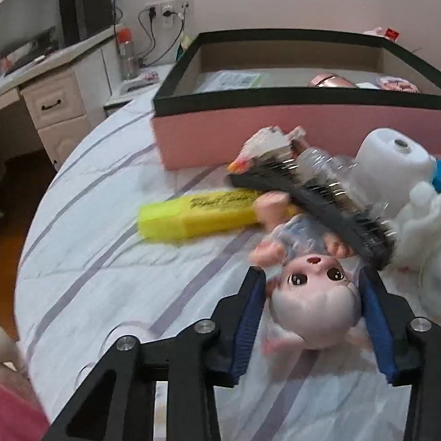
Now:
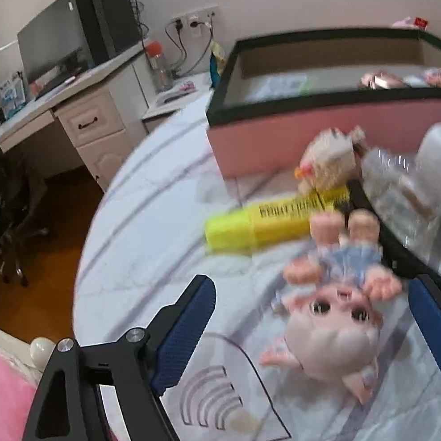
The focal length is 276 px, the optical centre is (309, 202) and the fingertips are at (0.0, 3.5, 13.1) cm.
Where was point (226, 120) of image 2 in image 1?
[172, 110]
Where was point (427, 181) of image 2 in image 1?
[361, 183]
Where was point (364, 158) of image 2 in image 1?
[300, 157]
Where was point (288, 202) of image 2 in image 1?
[221, 196]
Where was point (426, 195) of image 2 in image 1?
[360, 197]
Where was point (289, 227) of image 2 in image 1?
[219, 220]
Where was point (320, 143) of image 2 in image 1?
[258, 139]
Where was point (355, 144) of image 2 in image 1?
[295, 143]
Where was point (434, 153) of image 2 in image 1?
[372, 156]
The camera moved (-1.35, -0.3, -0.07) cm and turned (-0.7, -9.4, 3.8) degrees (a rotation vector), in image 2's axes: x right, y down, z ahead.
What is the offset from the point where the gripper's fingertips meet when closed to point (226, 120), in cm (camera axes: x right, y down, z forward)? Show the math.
Match in image 1: (172, 110)
Lens distortion: too large to triangulate
Estimated depth ≈ 17.3 cm
Right of the camera ≈ -5.6 cm
Down from the camera ≈ -5.5 cm
From the fingertips = (right, down, depth) − fingertips = (-5.6, -5.5, 17.3) − (0.0, 3.5, 13.1) = (-5.6, -9.0, 4.2) cm
Between the fingers? no
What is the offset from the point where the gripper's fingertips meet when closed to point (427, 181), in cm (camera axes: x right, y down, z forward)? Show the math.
Match in image 1: (361, 183)
Lens distortion: too large to triangulate
Estimated depth ≈ 15.1 cm
Right of the camera ≈ 6.9 cm
Down from the camera ≈ -1.2 cm
From the fingertips = (right, down, depth) − fingertips = (6.9, -1.2, 15.1) − (0.0, 3.5, 13.1) = (6.9, -4.7, 2.0) cm
Between the fingers? no
